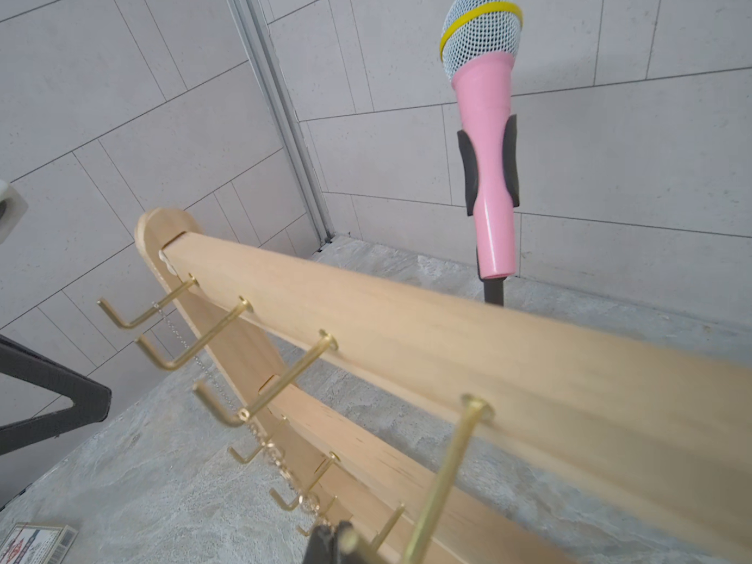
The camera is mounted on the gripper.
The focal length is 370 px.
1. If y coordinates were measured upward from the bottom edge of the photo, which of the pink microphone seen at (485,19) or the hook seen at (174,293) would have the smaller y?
The hook
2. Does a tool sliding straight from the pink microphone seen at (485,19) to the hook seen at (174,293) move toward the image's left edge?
Yes
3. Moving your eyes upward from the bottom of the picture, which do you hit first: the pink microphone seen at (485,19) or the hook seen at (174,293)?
The hook
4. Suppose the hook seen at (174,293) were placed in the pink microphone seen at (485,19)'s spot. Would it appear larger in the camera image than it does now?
No
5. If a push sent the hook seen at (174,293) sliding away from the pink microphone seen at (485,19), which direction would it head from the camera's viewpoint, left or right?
Left
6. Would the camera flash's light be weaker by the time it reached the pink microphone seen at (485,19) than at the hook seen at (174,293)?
Yes
